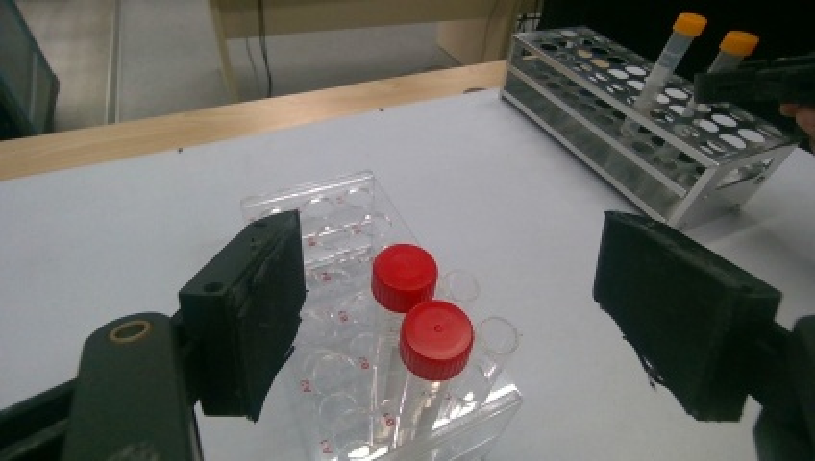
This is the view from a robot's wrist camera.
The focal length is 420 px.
### Switching sharp focus from the red cap at <437, 335> to the orange cap at <691, 24>, should the focus distance move nearer or farther?
Farther

### To drag the orange cap at <691, 24> toward the middle of the image, which side of it do you hold, right or left?
Left

### If paint floods the photo upward from the bottom, does the red cap at <437, 335> stay clear of it longer than the orange cap at <691, 24>?
No

### Which is safer from a crop that removes the top part of the photo, the orange cap at <691, 24> or the red cap at <437, 335>?
The red cap

### Which direction, as seen by the camera, would carry the orange cap at <691, 24> away from the red cap at <437, 335> rather than toward it: right or left?
Right

### Moving straight from the camera at a steady speed, which of the orange cap at <691, 24> or the red cap at <437, 335> would be reached later?
The orange cap

